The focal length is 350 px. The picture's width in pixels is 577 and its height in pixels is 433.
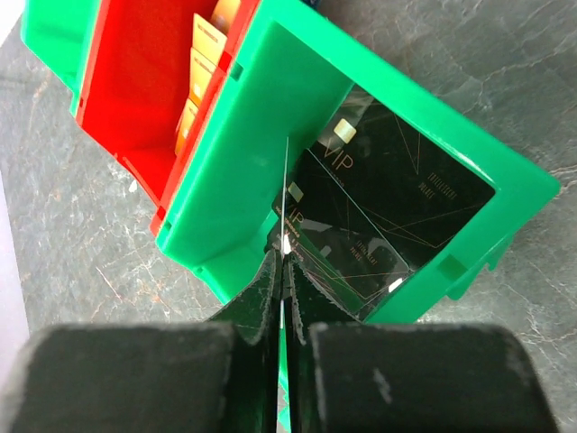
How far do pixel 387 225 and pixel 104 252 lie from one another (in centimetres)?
36.6

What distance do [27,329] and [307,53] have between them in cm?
76.7

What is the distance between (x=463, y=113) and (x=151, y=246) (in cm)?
30.0

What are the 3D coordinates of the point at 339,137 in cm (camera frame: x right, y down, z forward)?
(2.7, -4.2, 18.5)

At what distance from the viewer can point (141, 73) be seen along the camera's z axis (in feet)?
0.799

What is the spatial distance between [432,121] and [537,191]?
0.109 ft

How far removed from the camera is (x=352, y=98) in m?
0.178

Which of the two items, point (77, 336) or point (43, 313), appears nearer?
point (77, 336)

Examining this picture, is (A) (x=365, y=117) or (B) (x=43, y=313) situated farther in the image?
(B) (x=43, y=313)

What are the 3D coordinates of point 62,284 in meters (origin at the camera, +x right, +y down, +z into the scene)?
(-0.333, 0.099, 0.519)

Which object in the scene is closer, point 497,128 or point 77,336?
point 77,336

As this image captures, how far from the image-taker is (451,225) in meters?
0.157

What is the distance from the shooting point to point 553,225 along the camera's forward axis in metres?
0.150

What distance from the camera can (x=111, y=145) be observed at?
26.9 centimetres

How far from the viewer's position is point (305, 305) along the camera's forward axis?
8.9 cm

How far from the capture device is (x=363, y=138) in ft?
0.580

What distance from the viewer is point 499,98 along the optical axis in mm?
157

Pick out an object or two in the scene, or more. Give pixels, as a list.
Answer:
- thin credit card [285,194]
